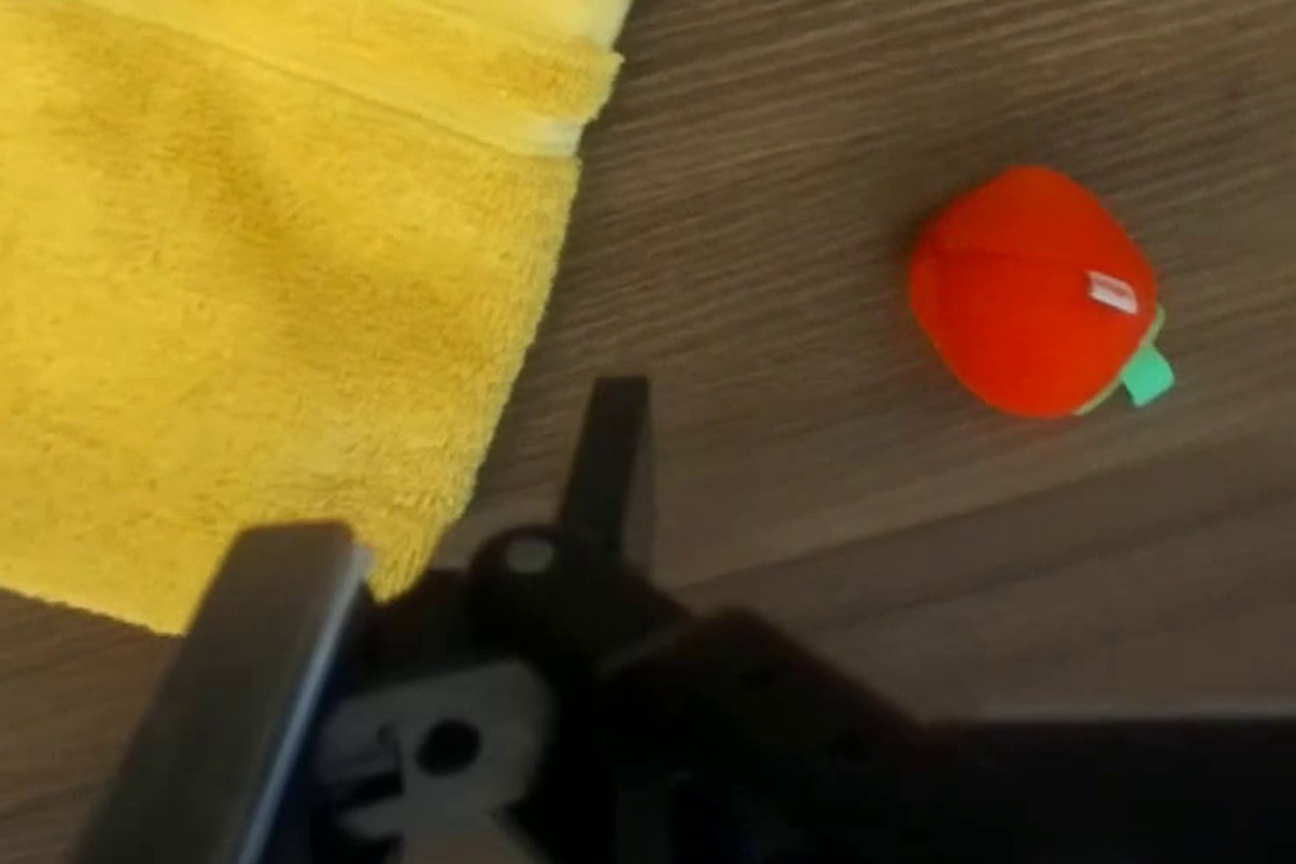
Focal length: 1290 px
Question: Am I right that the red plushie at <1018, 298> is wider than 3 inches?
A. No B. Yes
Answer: A.

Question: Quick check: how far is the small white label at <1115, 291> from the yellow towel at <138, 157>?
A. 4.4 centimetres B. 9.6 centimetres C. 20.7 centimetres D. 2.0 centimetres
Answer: C.

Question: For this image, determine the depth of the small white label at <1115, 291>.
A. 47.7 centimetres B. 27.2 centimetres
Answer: B.

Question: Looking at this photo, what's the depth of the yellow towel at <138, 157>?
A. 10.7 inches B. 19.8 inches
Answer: A.

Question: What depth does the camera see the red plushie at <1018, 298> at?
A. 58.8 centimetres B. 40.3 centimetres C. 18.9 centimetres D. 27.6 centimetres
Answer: D.

